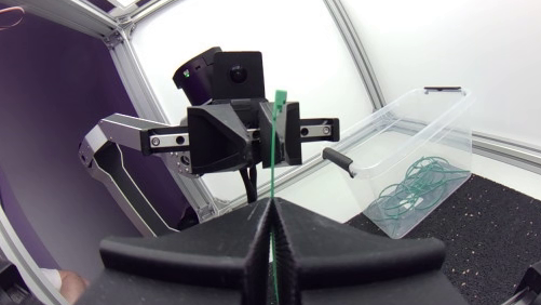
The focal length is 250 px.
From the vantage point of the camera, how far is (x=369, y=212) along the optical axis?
42.9 centimetres

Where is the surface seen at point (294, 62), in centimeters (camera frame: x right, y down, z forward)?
(8.1, -30.8, 79.8)

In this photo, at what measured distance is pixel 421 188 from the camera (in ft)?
1.18

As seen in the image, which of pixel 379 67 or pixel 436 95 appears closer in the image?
pixel 436 95

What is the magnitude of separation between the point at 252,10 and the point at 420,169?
71.6 centimetres

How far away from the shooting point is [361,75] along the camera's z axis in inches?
32.52

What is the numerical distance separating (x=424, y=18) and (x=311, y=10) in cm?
43.6

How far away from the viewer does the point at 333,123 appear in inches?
8.13

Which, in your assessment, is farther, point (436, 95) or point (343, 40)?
point (343, 40)

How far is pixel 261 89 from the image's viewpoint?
212 millimetres

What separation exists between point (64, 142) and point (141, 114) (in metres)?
1.28

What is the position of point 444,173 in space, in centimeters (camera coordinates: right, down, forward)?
(31.3, 4.3, 36.2)

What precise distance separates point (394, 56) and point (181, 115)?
0.72 m

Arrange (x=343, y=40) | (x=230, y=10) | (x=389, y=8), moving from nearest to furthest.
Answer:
1. (x=389, y=8)
2. (x=230, y=10)
3. (x=343, y=40)

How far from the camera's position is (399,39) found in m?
0.58

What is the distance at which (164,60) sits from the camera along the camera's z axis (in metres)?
0.73

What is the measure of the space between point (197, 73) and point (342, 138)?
1.061 ft

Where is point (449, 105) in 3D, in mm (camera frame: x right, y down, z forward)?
(361, -89, 392)

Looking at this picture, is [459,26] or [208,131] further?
[459,26]

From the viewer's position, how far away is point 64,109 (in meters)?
1.39

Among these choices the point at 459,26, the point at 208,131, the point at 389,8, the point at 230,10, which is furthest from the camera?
the point at 230,10

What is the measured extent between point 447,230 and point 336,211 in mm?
290

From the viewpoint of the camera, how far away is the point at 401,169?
33.3 cm
